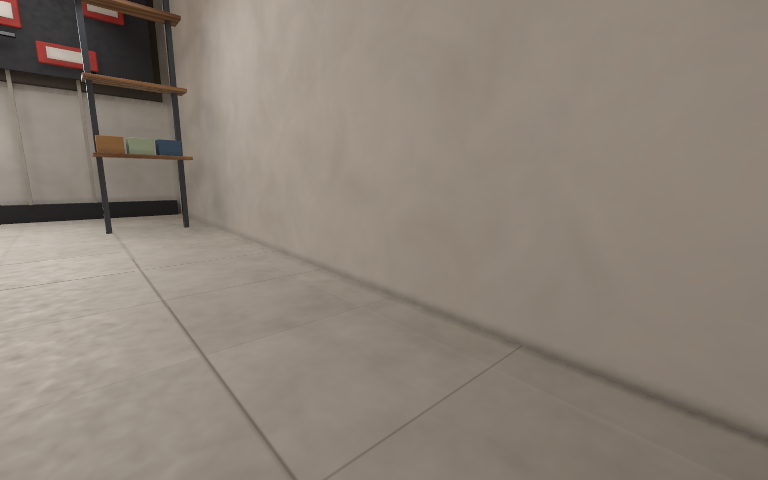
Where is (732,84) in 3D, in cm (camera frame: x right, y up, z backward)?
(72.3, 32.3, -70.8)

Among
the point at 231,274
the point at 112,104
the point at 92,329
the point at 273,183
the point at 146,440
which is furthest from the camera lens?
the point at 112,104

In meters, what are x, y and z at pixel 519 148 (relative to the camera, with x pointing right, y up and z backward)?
(0.418, 0.283, -1.054)

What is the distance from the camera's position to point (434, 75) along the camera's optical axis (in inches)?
49.49

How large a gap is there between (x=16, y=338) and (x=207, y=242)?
159.8cm

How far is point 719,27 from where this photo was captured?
0.712 metres

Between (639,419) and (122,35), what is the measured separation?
5204 millimetres

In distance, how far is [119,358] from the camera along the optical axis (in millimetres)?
1004

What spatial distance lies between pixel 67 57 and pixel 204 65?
5.075 feet

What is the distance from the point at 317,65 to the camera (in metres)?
1.801

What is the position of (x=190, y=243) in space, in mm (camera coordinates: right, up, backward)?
(-1487, -27, -2621)

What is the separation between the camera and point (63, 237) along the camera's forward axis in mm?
2765

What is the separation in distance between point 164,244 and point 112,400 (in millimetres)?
2045

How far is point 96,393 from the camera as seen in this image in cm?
84.5

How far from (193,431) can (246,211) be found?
88.96 inches

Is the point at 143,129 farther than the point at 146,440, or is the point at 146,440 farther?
the point at 143,129

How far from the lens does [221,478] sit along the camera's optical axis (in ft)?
2.024

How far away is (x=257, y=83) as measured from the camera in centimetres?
235.6

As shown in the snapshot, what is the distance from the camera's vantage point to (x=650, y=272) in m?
0.846

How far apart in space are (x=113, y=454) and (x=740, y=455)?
124.8 centimetres

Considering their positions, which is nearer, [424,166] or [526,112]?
[526,112]

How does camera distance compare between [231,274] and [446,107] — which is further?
[231,274]

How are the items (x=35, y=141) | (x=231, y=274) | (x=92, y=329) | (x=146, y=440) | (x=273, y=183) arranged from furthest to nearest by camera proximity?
(x=35, y=141), (x=273, y=183), (x=231, y=274), (x=92, y=329), (x=146, y=440)
